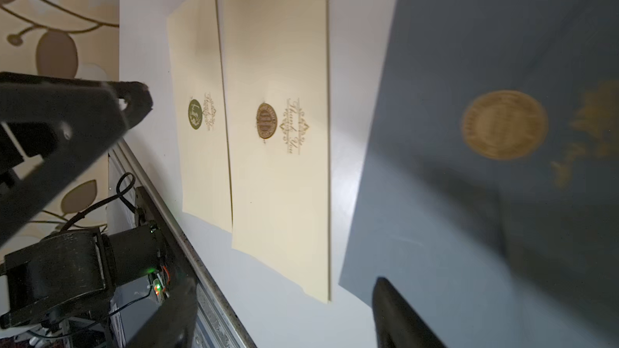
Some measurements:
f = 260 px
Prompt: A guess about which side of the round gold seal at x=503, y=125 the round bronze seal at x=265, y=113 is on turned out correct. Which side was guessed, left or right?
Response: left

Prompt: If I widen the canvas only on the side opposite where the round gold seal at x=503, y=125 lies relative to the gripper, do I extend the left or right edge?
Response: left

